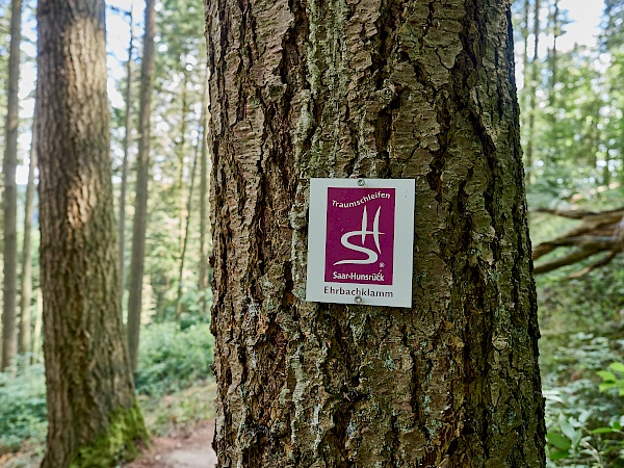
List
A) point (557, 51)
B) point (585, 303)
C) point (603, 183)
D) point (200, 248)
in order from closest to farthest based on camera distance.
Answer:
point (585, 303) < point (603, 183) < point (557, 51) < point (200, 248)

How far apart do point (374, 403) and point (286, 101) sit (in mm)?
591

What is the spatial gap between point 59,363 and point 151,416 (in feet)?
10.6

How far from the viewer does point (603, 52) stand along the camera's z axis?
29.8 ft

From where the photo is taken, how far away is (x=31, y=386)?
7945 millimetres

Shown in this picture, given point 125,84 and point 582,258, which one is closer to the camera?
point 582,258

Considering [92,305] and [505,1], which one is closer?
[505,1]

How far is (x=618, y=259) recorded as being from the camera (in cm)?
569

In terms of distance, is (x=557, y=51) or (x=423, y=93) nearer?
(x=423, y=93)

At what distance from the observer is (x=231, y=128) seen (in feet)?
3.12

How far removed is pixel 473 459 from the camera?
0.82m

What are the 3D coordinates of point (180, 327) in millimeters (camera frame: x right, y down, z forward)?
(-3471, 2456, 11930)

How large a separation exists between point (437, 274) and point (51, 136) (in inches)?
155

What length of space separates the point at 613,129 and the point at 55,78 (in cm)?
880

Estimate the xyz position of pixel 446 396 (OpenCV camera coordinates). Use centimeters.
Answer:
(24, 29, 81)

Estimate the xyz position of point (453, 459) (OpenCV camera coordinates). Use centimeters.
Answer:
(25, 40, 81)

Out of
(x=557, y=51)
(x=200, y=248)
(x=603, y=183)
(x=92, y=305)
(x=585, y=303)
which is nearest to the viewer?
(x=92, y=305)

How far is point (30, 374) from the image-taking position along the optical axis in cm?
873

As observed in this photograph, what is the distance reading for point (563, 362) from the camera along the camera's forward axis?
14.9ft

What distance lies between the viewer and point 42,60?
150 inches

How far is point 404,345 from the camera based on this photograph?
0.81 meters

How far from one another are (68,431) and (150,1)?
7.48 m

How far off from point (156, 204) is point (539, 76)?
40.6ft
